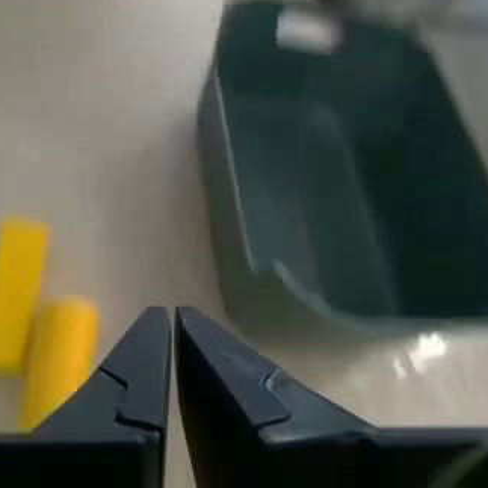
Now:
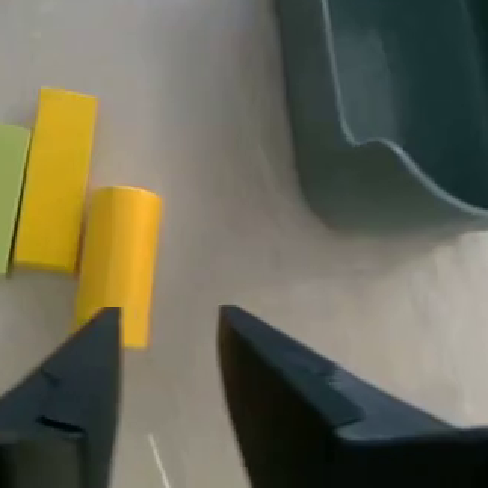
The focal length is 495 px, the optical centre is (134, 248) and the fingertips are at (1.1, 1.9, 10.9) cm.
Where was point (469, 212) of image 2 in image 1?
[341, 320]
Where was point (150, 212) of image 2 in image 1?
[90, 318]
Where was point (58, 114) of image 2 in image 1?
[17, 237]
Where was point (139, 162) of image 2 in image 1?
[84, 282]
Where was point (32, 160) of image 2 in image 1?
out of view
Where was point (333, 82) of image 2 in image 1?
[240, 222]
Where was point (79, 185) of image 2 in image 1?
[30, 297]
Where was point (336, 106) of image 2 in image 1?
[241, 239]
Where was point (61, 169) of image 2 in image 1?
[16, 284]
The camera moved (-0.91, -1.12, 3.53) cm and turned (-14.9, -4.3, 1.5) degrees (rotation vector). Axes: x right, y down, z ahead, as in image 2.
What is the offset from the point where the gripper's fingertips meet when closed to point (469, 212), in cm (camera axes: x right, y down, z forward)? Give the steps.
Same point in image 1: (341, 320)
Lens distortion: small
With the camera's turn undone = (341, 320) rotated by (14.9, 4.3, -1.5) degrees = (386, 185)
Parallax in x = 386 - 469 = -83 px
Pixels from centre = 386 - 134 = 252 px
Depth = (focal length * move right - pixels from centre * move ahead) / parallax = (495 * (-0.91) - 252 * 3.53) / (-83) = (-450.45 - 889.56) / (-83) = -1340.01 / (-83) = 16.1 cm
Right of the camera = (x - centre x) * depth / focal length = (469 - 134) * 16.1 / 495 = 10.9 cm
Down from the camera = (y - centre y) * depth / focal length = (212 - 248) * 16.1 / 495 = -1.2 cm
From the fingertips = (right, down, depth) - fingertips = (10.9, -1.2, 16.1) - (1.1, 1.9, 10.9) = (9.8, -3.1, 5.2) cm
Between the fingers? no
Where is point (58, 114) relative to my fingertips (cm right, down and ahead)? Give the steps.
Same point in image 1: (17, 237)
Lens distortion: small
With the camera's turn undone = (17, 237) rotated by (14.9, 4.3, -1.5) degrees = (50, 108)
Parallax in x = 50 - 58 = -8 px, too small to triangulate
Depth: about 20.9 cm
Right of the camera = (x - centre x) * depth / focal length = (58 - 134) * 20.9 / 495 = -3.2 cm
Down from the camera = (y - centre y) * depth / focal length = (114 - 248) * 20.9 / 495 = -5.7 cm
From the fingertips = (right, down, depth) - fingertips = (-3.2, -5.7, 20.9) - (1.1, 1.9, 10.9) = (-4.3, -7.6, 10.0) cm
Between the fingers? no
